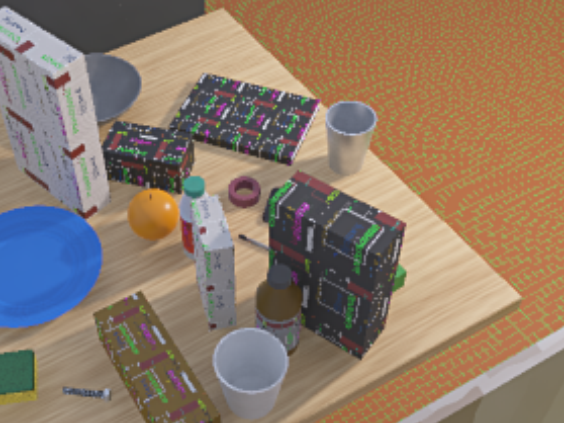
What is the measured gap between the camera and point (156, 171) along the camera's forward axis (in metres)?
1.29

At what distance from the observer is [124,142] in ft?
4.27

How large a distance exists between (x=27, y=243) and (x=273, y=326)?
1.385 ft

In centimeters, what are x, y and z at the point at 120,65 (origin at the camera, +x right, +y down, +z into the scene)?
(-28.8, -26.1, 147.3)

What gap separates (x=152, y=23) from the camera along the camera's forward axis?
5.559 feet

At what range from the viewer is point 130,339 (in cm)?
106.5

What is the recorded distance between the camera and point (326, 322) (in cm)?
112.8

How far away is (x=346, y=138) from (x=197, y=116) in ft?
0.91

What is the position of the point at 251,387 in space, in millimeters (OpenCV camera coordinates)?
(-40, 228, 1100)

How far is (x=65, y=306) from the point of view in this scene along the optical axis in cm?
115.6

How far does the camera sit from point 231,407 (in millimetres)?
1069

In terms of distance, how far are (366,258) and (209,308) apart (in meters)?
0.25

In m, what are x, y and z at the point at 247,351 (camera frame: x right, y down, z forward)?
(-0.045, 0.178, 1.080)

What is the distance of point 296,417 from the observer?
42.51 inches

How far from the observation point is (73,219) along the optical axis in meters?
1.26
